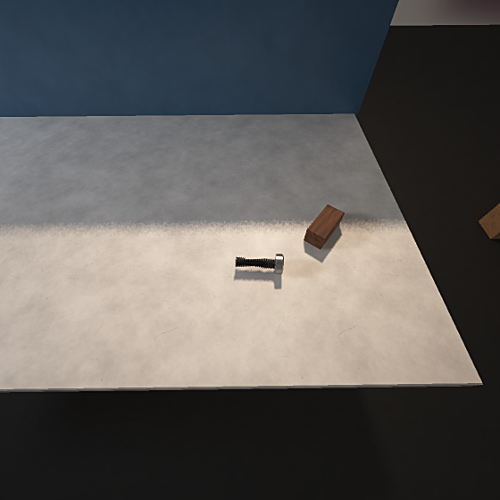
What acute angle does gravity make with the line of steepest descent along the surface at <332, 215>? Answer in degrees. 90°
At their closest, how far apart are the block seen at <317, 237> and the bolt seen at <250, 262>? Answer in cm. 6.9 cm
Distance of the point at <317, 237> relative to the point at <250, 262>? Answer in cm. 13.7 cm
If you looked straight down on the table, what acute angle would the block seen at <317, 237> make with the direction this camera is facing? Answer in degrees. 38°
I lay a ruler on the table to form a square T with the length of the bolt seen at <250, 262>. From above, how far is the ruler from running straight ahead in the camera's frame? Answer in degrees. 3°
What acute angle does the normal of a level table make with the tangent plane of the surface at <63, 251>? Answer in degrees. 90°
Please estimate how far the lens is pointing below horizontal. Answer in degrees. 56°
